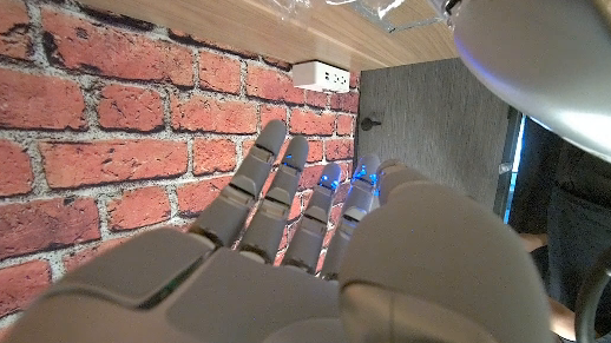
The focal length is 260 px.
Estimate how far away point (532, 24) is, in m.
0.103
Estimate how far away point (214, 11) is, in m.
0.343
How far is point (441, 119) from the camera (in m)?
1.633
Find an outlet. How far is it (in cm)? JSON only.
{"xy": [316, 77], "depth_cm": 57.2}
